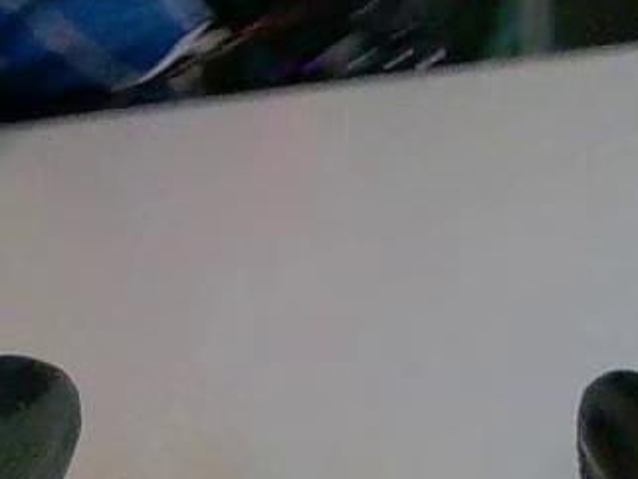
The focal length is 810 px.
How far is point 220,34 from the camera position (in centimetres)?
92.3

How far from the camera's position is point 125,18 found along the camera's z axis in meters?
0.829

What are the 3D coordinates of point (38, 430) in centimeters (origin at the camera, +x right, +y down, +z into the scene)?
(-3.1, 2.1, 8.5)

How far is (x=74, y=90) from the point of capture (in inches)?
32.85

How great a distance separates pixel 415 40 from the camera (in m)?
0.972

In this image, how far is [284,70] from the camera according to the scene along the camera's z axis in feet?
3.308

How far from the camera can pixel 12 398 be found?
81 mm

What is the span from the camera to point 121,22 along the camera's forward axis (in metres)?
0.828

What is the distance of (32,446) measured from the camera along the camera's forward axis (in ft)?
0.275

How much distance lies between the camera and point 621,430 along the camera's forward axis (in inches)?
3.59
